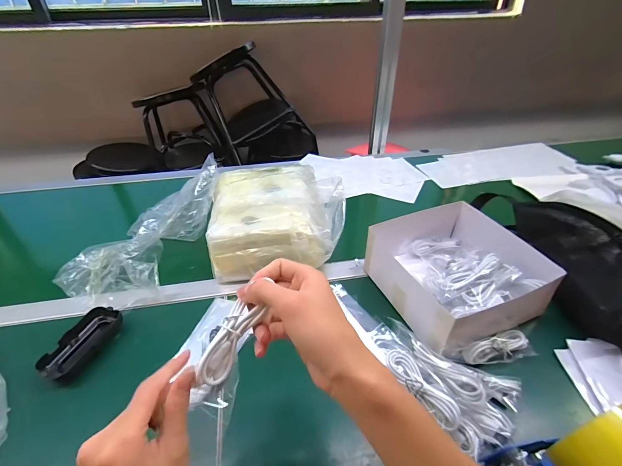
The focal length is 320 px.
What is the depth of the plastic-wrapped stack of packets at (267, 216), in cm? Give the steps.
Opposite edges: (207, 224), (344, 224)
Real span ≈ 25.8 cm
Span in the image = 344 − 207 = 137 px
Distance = focal length × real span / span in the image = 320 × 25.8 / 137 = 60.3 cm
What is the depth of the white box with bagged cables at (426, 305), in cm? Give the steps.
Opposite edges: (378, 223), (519, 325)
Real span ≈ 27.9 cm
Span in the image = √((519 − 378)² + (325 − 223)²) = 174 px
Distance = focal length × real span / span in the image = 320 × 27.9 / 174 = 51.3 cm
